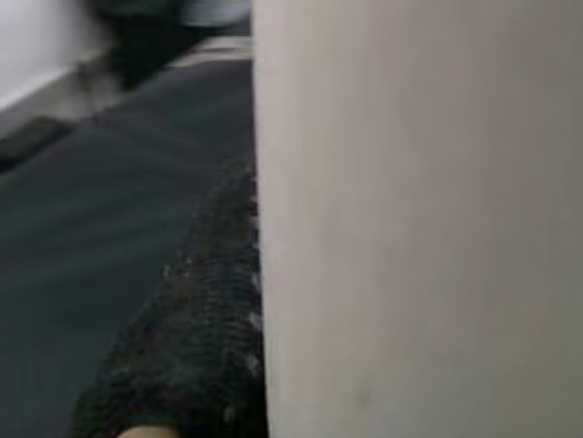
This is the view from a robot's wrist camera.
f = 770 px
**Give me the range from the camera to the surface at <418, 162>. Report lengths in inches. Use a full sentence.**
Looking through the camera, the surface at <418, 162> is about 2 inches away.

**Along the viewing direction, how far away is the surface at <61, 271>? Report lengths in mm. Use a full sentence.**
In this image, the depth of the surface at <61, 271> is roughly 355 millimetres.

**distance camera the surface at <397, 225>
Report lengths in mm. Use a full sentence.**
The distance from the camera to the surface at <397, 225> is 55 millimetres.

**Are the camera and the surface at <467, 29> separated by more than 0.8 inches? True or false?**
True

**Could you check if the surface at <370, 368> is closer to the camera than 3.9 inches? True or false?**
True

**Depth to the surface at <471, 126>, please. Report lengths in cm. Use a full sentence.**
Along the camera's viewing axis, the surface at <471, 126> is 5 centimetres out.

